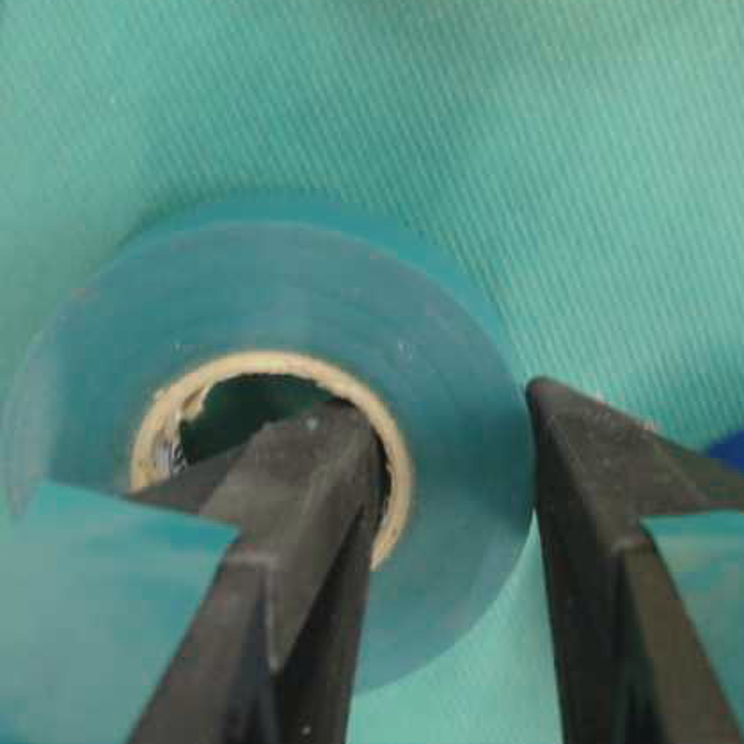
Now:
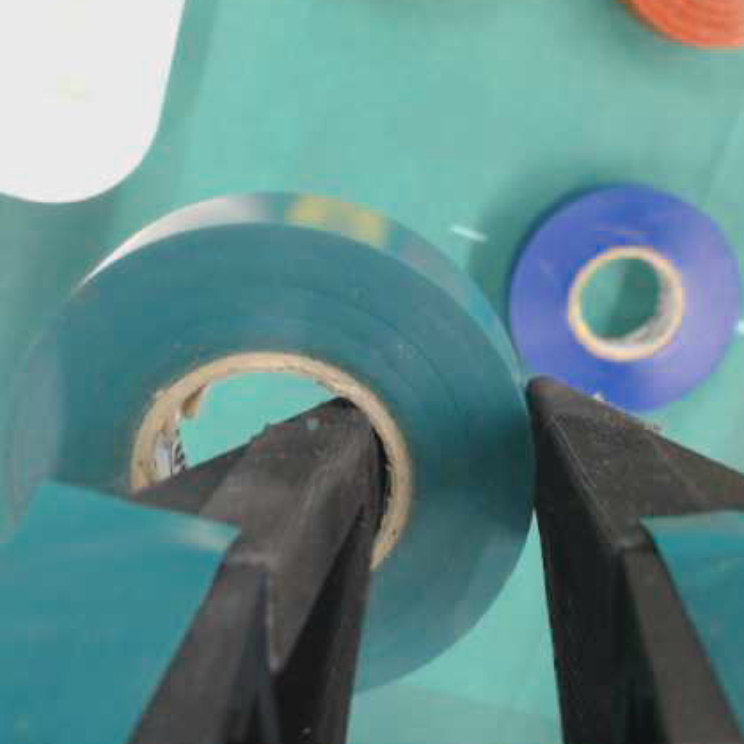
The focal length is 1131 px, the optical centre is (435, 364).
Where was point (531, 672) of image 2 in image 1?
out of view
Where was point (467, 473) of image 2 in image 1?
moved
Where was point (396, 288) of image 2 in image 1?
moved
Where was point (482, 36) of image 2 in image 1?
[599, 101]
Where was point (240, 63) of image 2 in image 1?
[58, 141]
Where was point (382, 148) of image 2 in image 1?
hidden
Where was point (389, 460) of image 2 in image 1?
moved
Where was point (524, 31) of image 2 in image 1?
[693, 93]
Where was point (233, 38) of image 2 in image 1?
[41, 85]
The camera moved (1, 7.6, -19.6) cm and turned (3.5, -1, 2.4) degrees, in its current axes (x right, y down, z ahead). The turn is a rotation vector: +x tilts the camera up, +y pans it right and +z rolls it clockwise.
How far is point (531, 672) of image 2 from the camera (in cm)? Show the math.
In image 1: out of view, so can't triangulate
Depth ~ 42.1 cm
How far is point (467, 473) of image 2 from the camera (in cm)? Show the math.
In image 1: it moved, so can't triangulate
Depth ~ 15.3 cm
